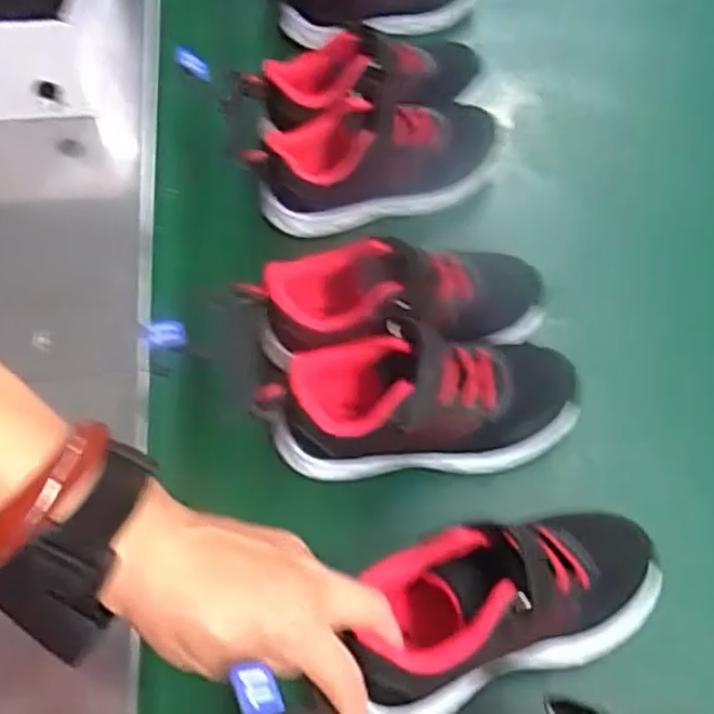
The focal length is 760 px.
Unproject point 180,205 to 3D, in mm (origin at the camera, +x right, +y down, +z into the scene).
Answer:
(-144, -124, 625)

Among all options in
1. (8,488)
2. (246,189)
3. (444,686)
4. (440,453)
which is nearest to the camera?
(8,488)

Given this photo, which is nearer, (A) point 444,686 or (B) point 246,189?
(A) point 444,686

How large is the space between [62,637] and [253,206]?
0.36m

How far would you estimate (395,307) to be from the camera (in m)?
0.48

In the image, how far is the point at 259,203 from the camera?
23.34 inches

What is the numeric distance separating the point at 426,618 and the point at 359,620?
0.257 feet

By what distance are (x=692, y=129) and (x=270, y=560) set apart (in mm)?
615

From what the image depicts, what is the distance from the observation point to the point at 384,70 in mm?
597

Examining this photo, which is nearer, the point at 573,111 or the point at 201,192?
the point at 201,192

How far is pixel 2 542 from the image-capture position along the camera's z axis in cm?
28.9

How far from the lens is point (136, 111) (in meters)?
0.69

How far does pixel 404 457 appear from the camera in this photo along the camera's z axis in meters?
0.49

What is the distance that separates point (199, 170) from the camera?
2.018ft

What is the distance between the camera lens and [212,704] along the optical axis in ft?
1.33

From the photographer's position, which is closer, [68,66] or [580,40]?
[68,66]

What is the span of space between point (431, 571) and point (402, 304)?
6.57 inches

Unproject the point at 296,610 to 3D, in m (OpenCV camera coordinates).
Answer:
(-0.024, 0.104, 0.313)

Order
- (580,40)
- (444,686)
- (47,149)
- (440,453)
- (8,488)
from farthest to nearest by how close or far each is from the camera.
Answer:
(580,40), (47,149), (440,453), (444,686), (8,488)

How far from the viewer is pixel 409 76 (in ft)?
2.00

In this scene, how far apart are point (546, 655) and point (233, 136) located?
0.43 meters

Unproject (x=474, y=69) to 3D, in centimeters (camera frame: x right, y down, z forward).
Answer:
(10.1, -24.8, 65.6)

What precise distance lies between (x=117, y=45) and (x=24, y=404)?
1.455ft
